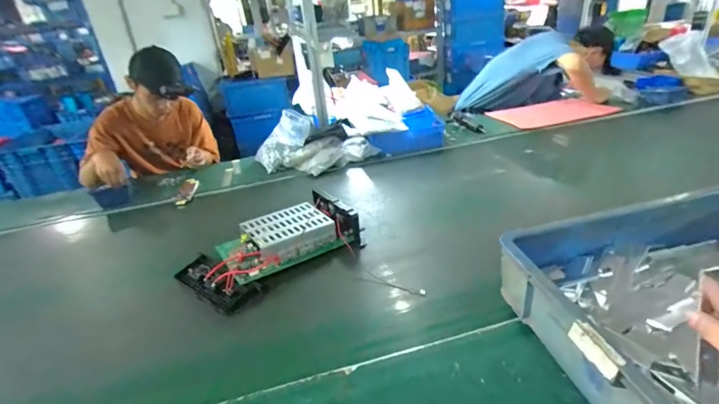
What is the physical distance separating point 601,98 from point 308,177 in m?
1.390

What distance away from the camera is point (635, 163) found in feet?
5.805

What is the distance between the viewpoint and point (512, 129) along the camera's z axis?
1583mm

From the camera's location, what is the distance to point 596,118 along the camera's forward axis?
163.1 cm

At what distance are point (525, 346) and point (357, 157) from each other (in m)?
0.920

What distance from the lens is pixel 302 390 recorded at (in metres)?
0.567

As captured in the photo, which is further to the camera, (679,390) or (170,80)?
(170,80)

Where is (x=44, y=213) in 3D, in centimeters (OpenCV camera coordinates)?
(-117.8, 4.4, 140.1)

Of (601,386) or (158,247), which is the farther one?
(158,247)

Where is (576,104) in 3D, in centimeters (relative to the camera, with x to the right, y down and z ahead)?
(101.0, -45.6, 174.8)

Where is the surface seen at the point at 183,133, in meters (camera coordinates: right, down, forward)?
(-0.779, -0.304, 1.662)

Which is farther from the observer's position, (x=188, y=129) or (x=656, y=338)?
(x=188, y=129)

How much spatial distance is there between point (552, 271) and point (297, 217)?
56.5cm

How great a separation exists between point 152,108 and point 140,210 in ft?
1.465

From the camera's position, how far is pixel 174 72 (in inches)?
53.78

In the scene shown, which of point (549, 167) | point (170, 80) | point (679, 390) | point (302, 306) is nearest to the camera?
point (679, 390)

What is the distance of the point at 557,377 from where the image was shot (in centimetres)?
54.2

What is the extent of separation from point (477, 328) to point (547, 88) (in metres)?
1.710

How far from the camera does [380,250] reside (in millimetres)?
899

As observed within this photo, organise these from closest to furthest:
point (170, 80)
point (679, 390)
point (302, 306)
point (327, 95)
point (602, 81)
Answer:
point (679, 390) < point (302, 306) < point (170, 80) < point (327, 95) < point (602, 81)

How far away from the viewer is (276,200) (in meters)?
1.387

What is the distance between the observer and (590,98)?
1.710 meters

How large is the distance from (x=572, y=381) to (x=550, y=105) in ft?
5.167
